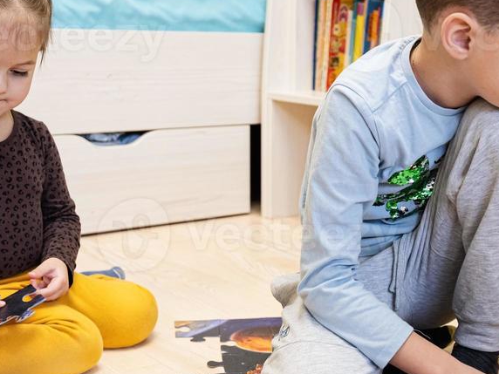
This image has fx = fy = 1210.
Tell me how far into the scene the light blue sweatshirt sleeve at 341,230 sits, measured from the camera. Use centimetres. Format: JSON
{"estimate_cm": 154.1}

